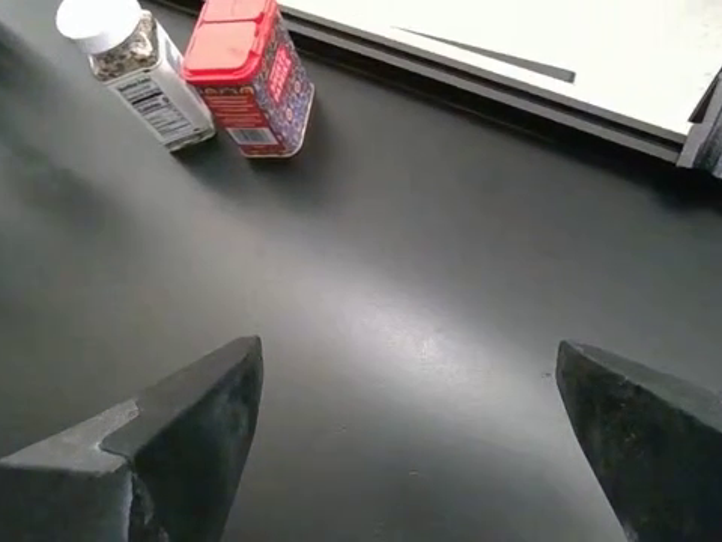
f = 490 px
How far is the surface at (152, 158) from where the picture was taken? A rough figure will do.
Approx. 15 inches
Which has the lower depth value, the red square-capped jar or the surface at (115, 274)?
The red square-capped jar
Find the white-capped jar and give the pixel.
(128, 59)
